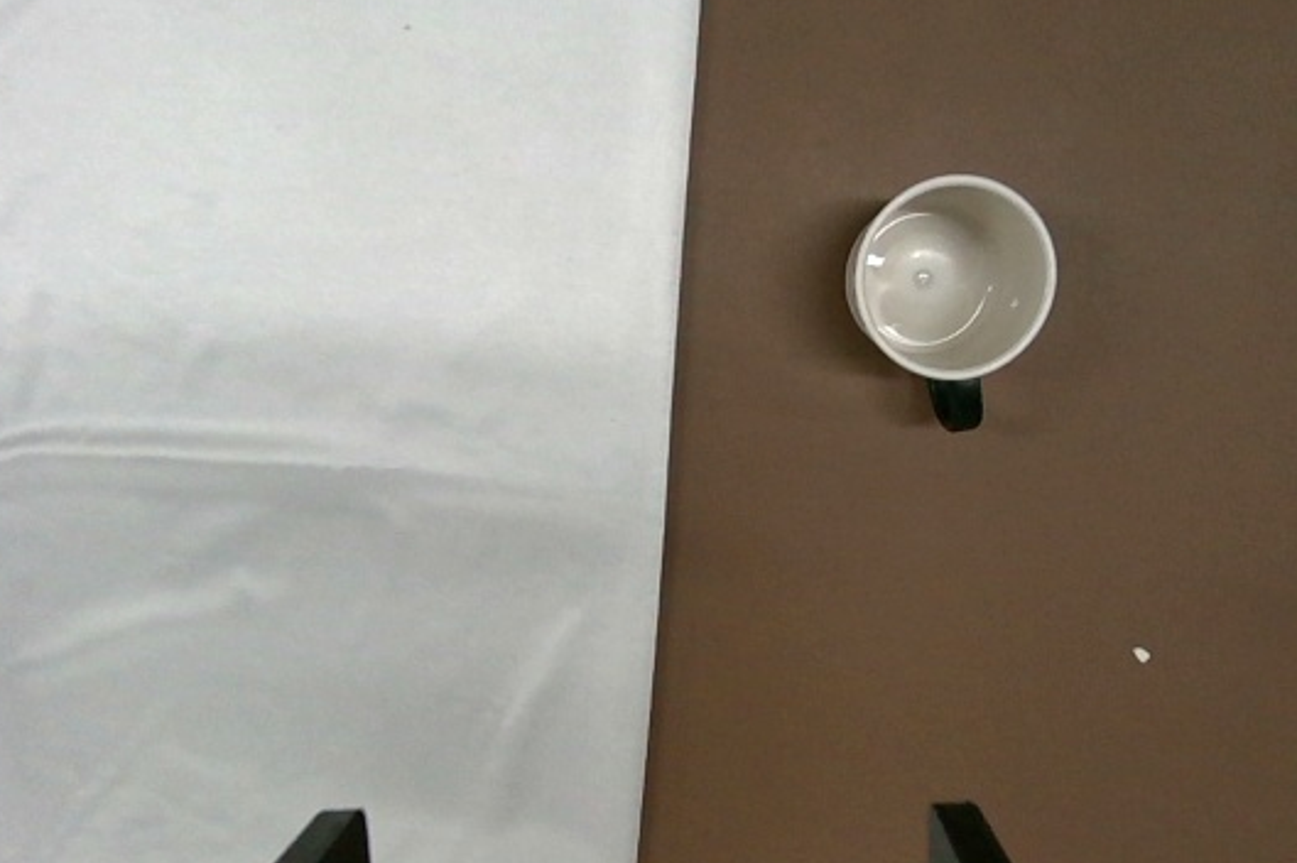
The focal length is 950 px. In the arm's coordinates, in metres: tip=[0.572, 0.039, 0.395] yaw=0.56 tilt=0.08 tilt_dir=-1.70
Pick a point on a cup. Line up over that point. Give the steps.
Cup: at (950, 288)
Spot straight below the gripper: (725, 454)
Offset right in the picture ≈ 0.126 m
Offset up in the picture ≈ 0.093 m
Picture right, in the arm's axes = (cos(yaw), sin(yaw)) = (cos(0.56), sin(0.56)) = (0.847, 0.531)
Picture up, in the arm's axes = (-sin(yaw), cos(yaw)) = (-0.531, 0.847)
Move = offset right × picture right + offset up × picture up = 0.126 × (0.847, 0.531) + 0.093 × (-0.531, 0.847) = (0.057, 0.146) m
New position = tip + move = (0.572, 0.039) + (0.057, 0.146) = (0.629, 0.185) m
Length of the move = √(0.057² + 0.146²) = 0.157 m
Lined up already (within 0.02 m)? 0.157 ≥ 0.02, so no
